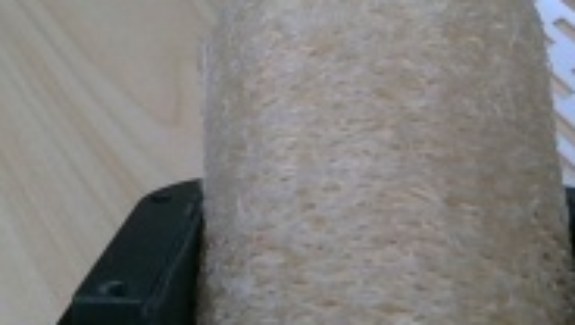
<question>How far away from the viewer does pixel (10, 54) sit?
[A] 20.4cm
[B] 11.5cm</question>
<answer>A</answer>
<question>How far away from the viewer does pixel (135, 7) sit?
[A] 37.7cm
[B] 21.2cm
[C] 11.9cm</question>
<answer>B</answer>
<question>How far away from the viewer does pixel (160, 123) sit?
[A] 61.9cm
[B] 18.8cm
[C] 112.4cm
[D] 34.1cm</question>
<answer>B</answer>
<question>How far away from the viewer does pixel (85, 154) sit?
[A] 8.7cm
[B] 18.3cm
[C] 12.6cm
[D] 6.0cm</question>
<answer>B</answer>
<question>How far away from the viewer does pixel (170, 73) sit?
[A] 39.3cm
[B] 19.8cm
[C] 9.9cm</question>
<answer>B</answer>
<question>How far away from the viewer does pixel (132, 89) sit?
[A] 38.5cm
[B] 19.5cm
[C] 76.0cm</question>
<answer>B</answer>
<question>How far away does pixel (70, 14) sit from the point where this was shot?
[A] 9.7cm
[B] 14.3cm
[C] 21.2cm
[D] 6.5cm</question>
<answer>C</answer>
<question>Find the distance between pixel (132, 89) and pixel (85, 154).
[A] 2.4cm
[B] 4.6cm</question>
<answer>A</answer>
